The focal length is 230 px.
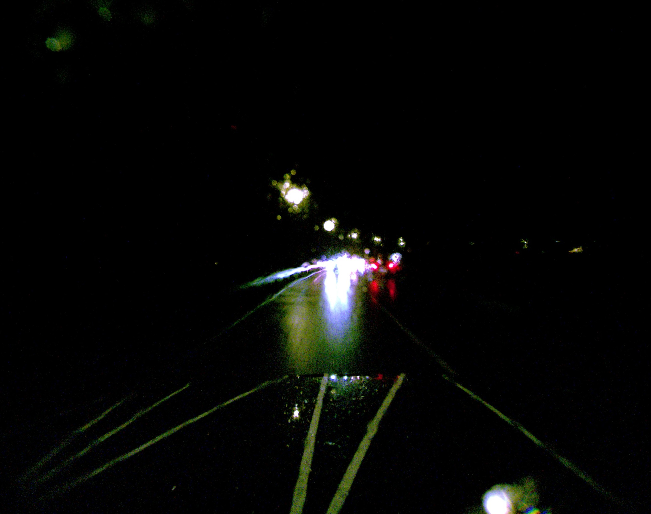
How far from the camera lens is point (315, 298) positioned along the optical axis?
31.0 feet

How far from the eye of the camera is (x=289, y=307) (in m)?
7.85

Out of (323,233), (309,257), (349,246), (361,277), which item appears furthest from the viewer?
(349,246)

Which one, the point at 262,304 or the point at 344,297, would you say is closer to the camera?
the point at 262,304

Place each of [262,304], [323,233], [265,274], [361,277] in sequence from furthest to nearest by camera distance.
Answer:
1. [323,233]
2. [265,274]
3. [361,277]
4. [262,304]

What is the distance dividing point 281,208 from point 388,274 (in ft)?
30.8

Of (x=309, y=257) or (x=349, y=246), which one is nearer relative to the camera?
(x=309, y=257)

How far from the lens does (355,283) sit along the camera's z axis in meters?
13.7

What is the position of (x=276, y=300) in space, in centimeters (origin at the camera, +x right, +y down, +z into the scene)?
(-203, 164, 921)

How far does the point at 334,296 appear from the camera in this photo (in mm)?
9643

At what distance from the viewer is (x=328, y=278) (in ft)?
60.5

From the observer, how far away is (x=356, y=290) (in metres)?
11.1

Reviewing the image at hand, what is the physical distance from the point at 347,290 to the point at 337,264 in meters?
16.9

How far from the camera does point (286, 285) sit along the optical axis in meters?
13.5

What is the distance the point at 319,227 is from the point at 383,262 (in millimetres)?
35752

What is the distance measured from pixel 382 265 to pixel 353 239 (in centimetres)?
5161

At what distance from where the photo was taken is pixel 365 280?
15890mm

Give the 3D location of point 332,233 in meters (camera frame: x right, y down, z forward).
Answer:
(1.15, -5.10, 43.80)

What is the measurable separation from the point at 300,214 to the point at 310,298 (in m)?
12.0

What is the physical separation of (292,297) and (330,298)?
1642 millimetres

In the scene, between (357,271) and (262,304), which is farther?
(357,271)

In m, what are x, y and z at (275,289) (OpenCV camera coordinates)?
(-2.70, 1.58, 11.94)

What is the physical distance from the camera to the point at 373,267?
16.1 meters
